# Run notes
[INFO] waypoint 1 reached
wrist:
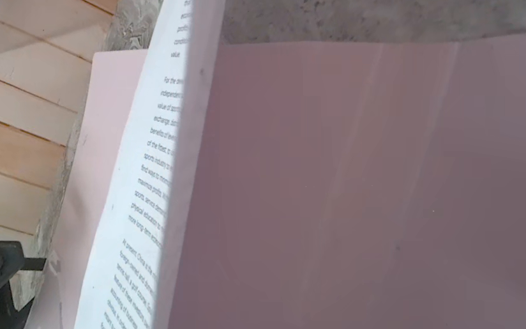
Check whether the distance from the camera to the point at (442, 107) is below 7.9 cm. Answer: no
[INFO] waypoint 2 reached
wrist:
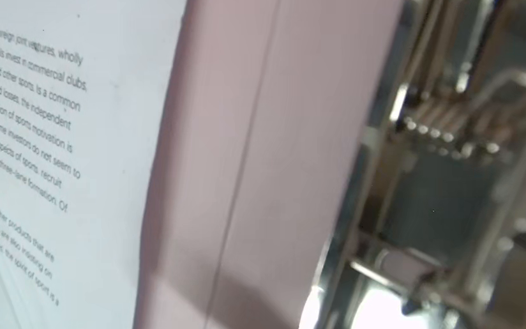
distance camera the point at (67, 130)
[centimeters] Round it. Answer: 11 cm
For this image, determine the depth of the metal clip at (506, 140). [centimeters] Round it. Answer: 7 cm
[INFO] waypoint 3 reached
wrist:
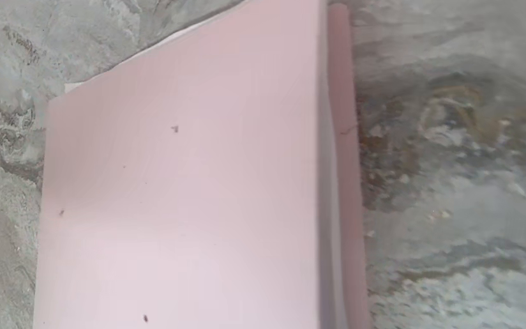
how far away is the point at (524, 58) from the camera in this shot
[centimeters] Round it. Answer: 17 cm
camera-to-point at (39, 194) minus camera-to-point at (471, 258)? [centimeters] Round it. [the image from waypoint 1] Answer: 45 cm
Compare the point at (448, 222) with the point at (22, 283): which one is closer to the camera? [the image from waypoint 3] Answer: the point at (448, 222)
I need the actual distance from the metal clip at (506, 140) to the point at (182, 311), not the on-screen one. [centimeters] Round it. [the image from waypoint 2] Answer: 8 cm
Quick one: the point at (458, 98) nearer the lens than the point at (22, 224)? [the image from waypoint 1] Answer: yes
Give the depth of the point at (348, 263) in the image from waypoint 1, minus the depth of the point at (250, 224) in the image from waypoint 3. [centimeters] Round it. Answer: -4 cm
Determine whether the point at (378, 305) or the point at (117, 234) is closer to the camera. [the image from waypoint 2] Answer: the point at (378, 305)
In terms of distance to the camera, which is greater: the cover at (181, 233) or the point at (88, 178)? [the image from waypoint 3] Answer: the point at (88, 178)
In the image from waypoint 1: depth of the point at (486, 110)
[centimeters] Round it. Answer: 12 cm
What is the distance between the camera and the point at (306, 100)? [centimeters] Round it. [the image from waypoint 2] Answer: 9 cm
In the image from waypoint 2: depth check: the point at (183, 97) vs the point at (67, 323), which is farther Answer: the point at (67, 323)
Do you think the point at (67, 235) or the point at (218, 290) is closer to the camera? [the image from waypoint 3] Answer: the point at (218, 290)
